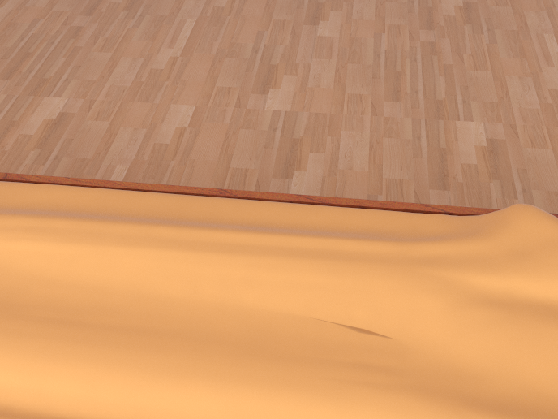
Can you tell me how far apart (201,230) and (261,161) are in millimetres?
709

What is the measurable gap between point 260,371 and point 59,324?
278 mm

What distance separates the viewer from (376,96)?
2.00 meters

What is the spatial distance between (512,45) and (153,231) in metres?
1.54

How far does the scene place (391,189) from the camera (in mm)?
1687

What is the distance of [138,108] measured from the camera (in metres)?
1.96

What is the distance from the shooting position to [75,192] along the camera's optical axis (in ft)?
3.90

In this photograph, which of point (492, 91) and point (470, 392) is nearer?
point (470, 392)

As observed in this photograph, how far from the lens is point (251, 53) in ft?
7.20

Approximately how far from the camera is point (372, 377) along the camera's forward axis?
0.88 meters

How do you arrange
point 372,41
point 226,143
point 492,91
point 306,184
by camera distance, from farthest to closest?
1. point 372,41
2. point 492,91
3. point 226,143
4. point 306,184

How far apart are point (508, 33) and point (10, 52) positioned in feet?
5.10

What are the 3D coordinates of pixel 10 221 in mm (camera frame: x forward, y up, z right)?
(1095, -18, -416)

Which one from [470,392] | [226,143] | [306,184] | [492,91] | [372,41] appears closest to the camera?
[470,392]

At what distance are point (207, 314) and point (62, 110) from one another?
118 centimetres

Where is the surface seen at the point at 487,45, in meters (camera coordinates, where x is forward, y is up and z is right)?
(2.22, 0.50, 0.63)

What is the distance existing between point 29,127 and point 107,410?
48.7 inches

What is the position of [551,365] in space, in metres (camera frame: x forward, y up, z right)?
(0.91, -0.19, 0.34)

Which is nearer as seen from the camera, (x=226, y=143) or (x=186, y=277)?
(x=186, y=277)

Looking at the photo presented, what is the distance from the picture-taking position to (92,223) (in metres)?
1.09

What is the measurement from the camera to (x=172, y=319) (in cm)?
96

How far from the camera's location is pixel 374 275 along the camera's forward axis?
3.30ft

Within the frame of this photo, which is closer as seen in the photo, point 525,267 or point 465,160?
point 525,267
